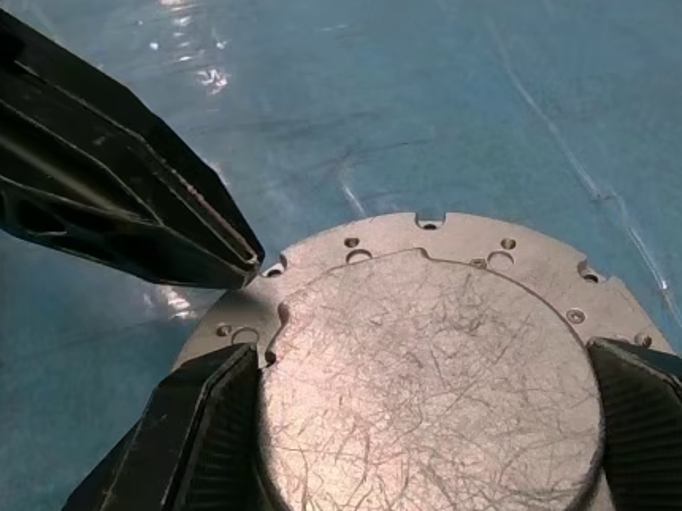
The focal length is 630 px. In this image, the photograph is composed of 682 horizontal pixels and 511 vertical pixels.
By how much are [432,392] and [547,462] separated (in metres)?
0.020

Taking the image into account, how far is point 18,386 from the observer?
143mm

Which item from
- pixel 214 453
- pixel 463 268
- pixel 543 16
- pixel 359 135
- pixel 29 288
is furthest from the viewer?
pixel 543 16

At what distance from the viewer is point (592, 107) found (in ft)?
0.677

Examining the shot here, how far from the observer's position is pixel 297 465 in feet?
0.289

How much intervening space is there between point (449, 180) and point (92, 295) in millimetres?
103

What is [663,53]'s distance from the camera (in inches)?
8.94

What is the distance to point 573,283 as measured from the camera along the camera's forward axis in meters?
0.114

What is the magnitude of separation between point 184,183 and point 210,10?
16.9 centimetres

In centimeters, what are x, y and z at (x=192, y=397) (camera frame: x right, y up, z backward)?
(-1.9, -1.9, -8.1)

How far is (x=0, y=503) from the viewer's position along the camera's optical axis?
0.125 m

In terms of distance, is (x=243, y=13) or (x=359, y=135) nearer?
(x=359, y=135)

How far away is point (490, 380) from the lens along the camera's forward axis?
9.6 centimetres

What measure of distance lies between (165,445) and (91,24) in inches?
8.75

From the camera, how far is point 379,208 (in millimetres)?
177

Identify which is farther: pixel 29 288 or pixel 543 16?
pixel 543 16

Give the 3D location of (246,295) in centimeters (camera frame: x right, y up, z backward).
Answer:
(-1.8, -0.8, -12.0)

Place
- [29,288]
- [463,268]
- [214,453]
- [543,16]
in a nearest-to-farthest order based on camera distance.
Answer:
[214,453] → [463,268] → [29,288] → [543,16]

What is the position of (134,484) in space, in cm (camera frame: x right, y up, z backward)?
(-2.2, -2.4, -6.5)

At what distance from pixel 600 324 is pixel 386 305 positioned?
0.122ft

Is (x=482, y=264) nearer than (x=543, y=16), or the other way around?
(x=482, y=264)

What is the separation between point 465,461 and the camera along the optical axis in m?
0.087

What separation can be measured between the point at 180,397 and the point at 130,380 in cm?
6.8
